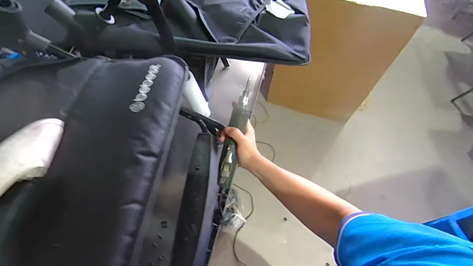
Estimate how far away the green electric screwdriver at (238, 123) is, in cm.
55.3
